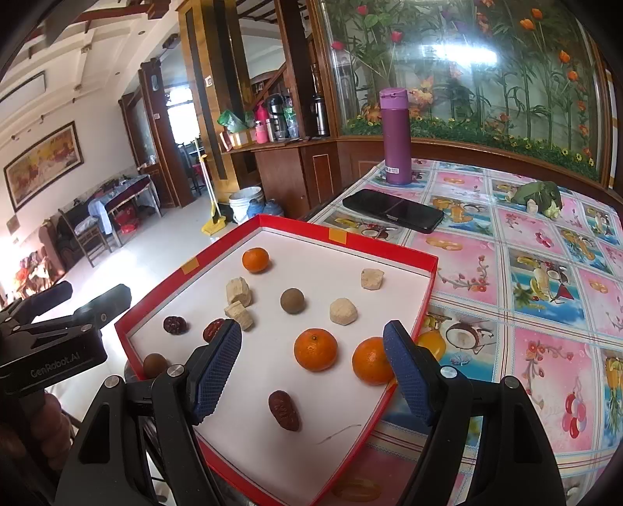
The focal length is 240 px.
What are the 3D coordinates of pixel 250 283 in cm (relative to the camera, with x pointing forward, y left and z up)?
(26.5, 6.6, -2.6)

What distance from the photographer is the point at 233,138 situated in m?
1.702

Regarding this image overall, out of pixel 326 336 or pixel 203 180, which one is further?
pixel 203 180

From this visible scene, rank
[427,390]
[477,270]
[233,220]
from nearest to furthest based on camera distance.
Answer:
[427,390] → [477,270] → [233,220]

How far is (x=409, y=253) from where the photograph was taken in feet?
0.795

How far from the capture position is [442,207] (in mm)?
376

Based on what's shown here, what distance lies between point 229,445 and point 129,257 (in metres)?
2.916

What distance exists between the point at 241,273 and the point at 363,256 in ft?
0.483

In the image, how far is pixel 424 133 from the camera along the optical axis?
1101 millimetres

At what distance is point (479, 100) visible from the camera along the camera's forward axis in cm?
81.0

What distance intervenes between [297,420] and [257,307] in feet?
0.409

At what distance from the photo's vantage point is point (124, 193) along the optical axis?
2.489 meters

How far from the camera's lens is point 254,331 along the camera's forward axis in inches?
8.26

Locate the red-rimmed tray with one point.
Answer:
(426, 280)

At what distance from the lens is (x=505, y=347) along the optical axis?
5.94 inches

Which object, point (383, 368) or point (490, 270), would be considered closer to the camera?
point (383, 368)

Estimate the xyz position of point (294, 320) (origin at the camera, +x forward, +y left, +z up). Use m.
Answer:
(0.217, 0.014, -0.056)

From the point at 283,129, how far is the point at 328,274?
65.86 inches
